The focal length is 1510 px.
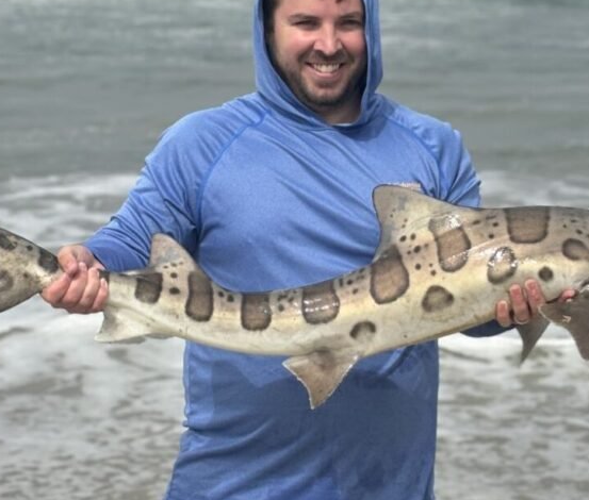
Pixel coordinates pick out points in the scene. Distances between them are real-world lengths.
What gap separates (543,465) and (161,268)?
13.0ft

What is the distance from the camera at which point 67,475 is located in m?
6.80

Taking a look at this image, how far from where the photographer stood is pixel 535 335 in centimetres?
364

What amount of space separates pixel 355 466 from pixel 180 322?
1.83 feet

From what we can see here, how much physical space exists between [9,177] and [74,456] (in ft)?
21.1

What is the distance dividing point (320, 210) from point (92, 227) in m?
7.70

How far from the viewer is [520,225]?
346 cm

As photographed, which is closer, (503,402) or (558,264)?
(558,264)

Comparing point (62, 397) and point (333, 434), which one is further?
point (62, 397)

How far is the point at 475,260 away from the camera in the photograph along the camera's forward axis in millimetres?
3432

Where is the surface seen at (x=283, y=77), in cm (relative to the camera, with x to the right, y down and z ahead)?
(-3, -42, 367)

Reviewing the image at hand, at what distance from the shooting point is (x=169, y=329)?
3.38m

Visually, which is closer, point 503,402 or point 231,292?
point 231,292

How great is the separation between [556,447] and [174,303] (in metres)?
4.19

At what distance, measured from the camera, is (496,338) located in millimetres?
8648

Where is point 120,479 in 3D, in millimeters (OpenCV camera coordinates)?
(-772, 1021, 6754)

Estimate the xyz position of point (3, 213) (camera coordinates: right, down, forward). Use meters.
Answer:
(-2.21, -0.28, 11.55)

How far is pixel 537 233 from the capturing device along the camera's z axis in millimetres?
3449

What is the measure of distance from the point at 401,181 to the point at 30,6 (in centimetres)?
2926

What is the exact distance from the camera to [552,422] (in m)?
7.49

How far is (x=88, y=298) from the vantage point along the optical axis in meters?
3.27
